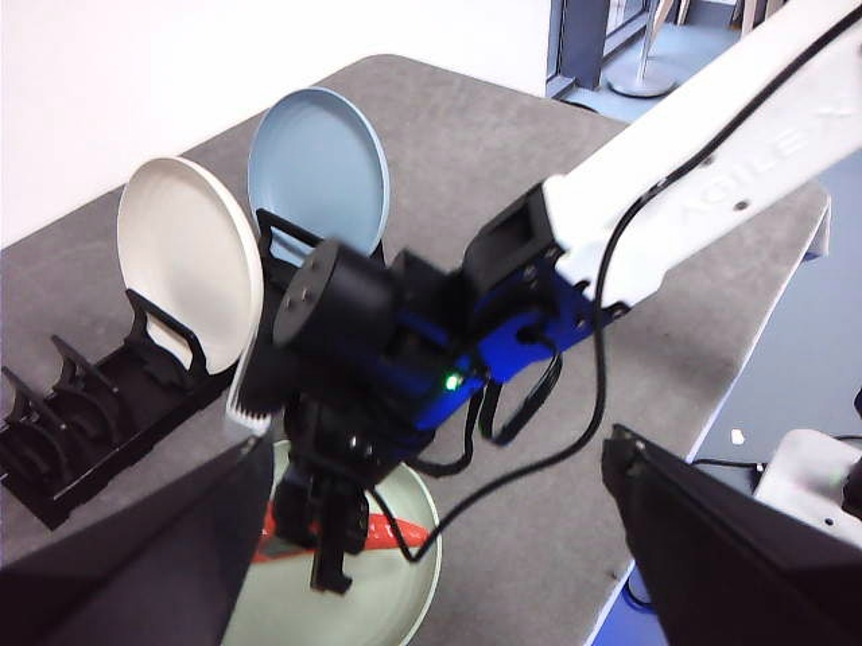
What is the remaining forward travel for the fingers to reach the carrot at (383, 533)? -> Roughly 26.1 cm.
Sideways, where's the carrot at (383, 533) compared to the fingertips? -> Left: 4.3 cm.
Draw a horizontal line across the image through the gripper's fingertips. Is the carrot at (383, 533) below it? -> Yes.
